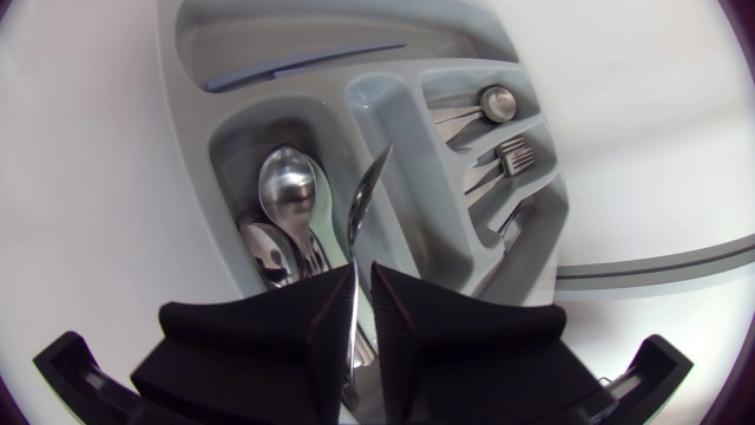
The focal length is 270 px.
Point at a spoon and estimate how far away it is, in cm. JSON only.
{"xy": [287, 172], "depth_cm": 11.9}
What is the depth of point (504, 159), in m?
0.271
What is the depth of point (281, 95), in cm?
10.3
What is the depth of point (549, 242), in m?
0.235
